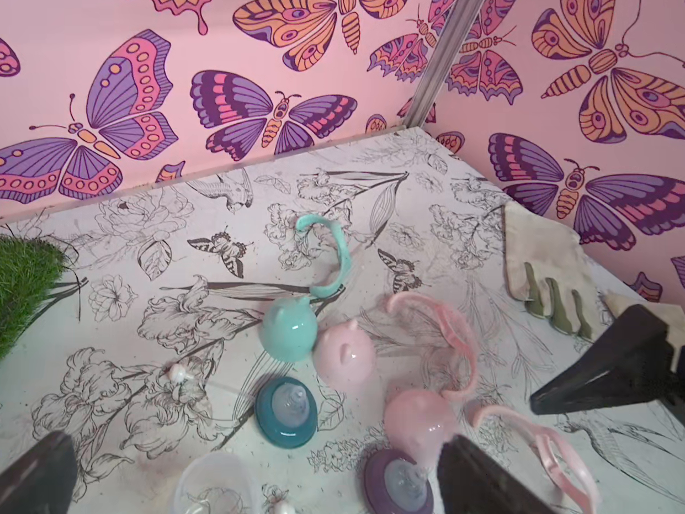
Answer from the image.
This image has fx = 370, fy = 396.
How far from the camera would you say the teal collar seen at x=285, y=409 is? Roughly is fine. The teal collar seen at x=285, y=409 sits about 0.37 m away.
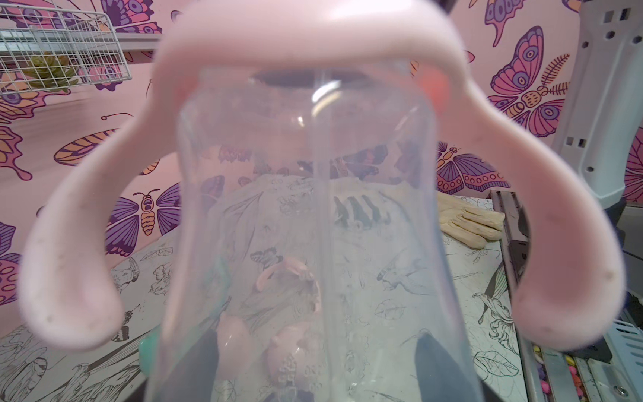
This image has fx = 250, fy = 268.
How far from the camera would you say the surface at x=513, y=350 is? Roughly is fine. The surface at x=513, y=350 sits about 0.31 m away.
